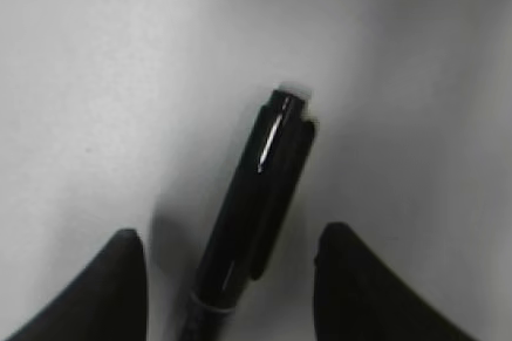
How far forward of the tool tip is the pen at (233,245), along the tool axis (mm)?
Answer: To be level with the pen at (233,245), the gripper must still advance 6 mm.
